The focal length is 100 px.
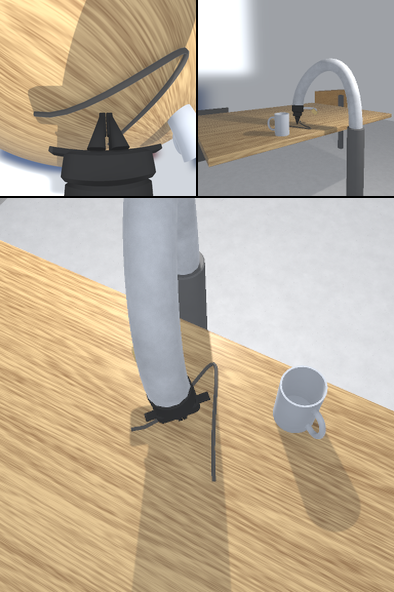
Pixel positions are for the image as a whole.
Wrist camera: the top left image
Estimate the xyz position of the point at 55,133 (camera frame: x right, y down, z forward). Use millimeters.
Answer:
(-75, 62, 151)

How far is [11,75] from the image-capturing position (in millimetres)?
67

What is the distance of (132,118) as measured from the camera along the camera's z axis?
0.466 feet

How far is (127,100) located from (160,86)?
0.149 feet

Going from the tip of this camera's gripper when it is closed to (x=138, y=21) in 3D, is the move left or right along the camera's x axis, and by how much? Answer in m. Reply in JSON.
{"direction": "right", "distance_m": 0.021}

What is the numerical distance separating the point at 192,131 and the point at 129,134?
13.7cm

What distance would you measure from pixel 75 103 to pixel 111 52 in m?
0.065

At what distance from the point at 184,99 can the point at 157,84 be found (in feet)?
0.336

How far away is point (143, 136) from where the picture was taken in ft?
0.734

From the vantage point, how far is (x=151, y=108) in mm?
131

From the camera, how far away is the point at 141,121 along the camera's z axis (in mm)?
154

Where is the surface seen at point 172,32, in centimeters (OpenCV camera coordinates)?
(6.8, -5.9, 5.4)

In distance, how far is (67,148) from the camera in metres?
0.217

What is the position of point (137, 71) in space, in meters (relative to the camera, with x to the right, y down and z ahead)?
(0.037, -0.025, 0.083)

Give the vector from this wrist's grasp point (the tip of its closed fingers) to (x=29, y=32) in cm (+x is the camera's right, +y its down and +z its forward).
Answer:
(-6.0, -6.9, -7.1)

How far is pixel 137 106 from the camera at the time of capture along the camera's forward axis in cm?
12.1

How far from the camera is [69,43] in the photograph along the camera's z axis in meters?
0.060

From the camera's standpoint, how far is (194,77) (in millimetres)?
94

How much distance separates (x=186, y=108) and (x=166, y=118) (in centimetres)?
5.3

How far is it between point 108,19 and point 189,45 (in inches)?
3.82
